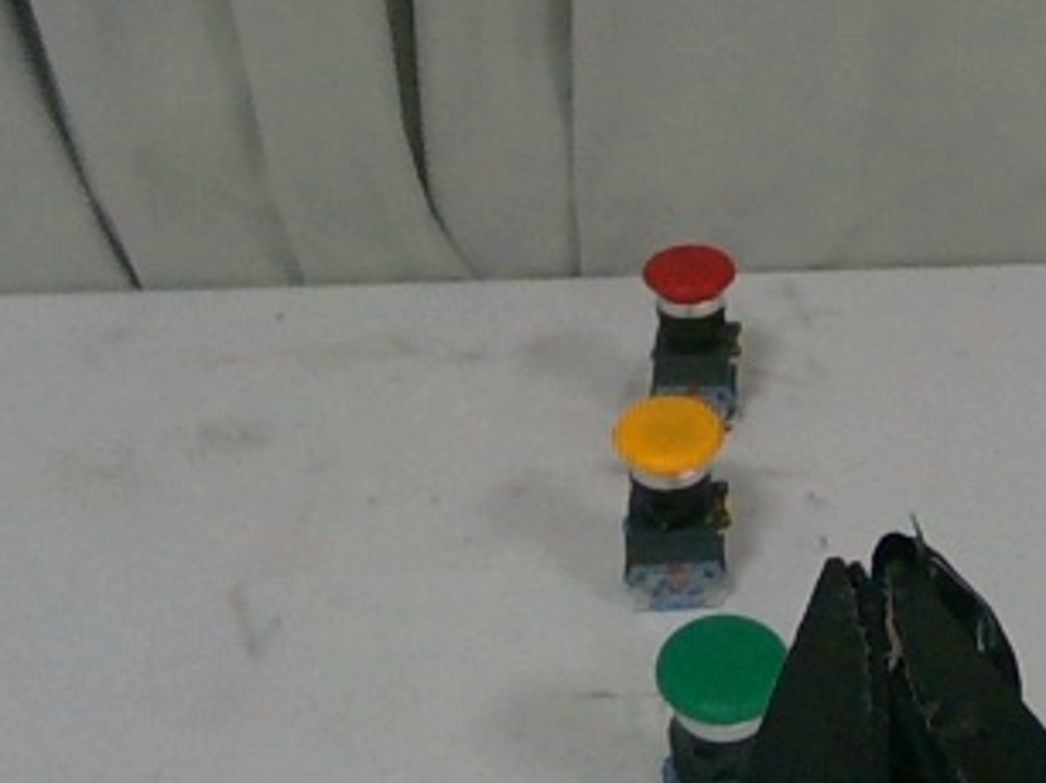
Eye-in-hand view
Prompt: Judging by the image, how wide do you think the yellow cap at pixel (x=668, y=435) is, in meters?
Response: Around 0.037 m across.

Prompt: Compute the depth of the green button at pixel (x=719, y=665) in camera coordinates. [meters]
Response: Close to 0.384 m.

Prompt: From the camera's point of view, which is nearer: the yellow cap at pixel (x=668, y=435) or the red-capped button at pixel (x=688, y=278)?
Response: I'd say the yellow cap.

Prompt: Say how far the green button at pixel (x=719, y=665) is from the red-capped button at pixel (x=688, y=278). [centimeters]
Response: Just about 20.7 cm.

